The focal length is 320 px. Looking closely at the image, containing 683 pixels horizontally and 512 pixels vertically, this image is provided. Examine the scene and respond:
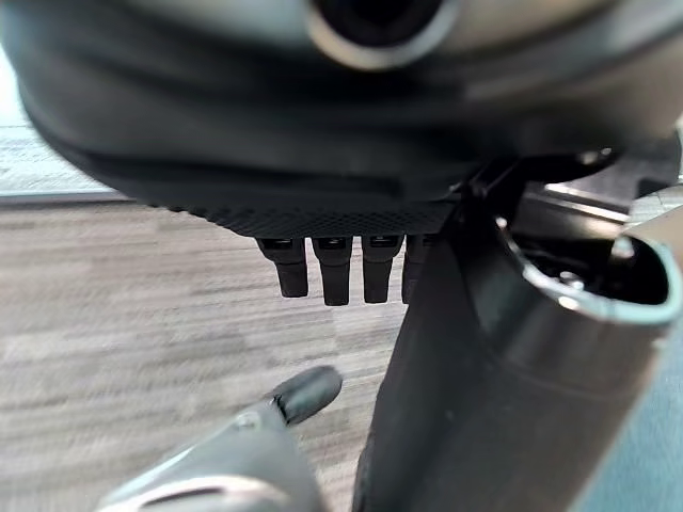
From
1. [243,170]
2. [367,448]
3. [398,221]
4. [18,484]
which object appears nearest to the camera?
[243,170]

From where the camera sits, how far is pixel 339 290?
0.16m

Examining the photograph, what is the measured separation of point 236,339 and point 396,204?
0.52 metres

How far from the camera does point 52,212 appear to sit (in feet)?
1.71

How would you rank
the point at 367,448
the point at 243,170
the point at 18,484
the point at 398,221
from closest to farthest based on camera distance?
1. the point at 243,170
2. the point at 398,221
3. the point at 367,448
4. the point at 18,484

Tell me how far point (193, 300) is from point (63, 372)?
203 millimetres

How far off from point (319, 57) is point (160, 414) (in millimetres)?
589

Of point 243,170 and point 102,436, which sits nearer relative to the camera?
point 243,170

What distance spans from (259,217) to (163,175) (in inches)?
0.83

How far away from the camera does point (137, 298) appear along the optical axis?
51.9 centimetres

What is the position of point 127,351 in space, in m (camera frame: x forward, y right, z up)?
(0.501, -0.354, -0.128)

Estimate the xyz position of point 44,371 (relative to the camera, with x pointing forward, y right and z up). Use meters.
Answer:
(0.473, -0.460, -0.151)

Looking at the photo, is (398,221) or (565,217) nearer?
(565,217)

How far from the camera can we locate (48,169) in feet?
1.69

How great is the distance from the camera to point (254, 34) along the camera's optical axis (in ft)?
0.14

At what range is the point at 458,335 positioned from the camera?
0.220 ft

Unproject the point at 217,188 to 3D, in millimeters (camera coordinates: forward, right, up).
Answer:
(63, -27, 16)

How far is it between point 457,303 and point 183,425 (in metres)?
0.56

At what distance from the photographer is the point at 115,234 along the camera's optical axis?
532 millimetres

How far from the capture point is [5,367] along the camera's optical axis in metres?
0.46

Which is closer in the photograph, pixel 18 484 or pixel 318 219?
pixel 318 219

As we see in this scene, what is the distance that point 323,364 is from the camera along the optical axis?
55.4cm

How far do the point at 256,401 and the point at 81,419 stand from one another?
245 millimetres
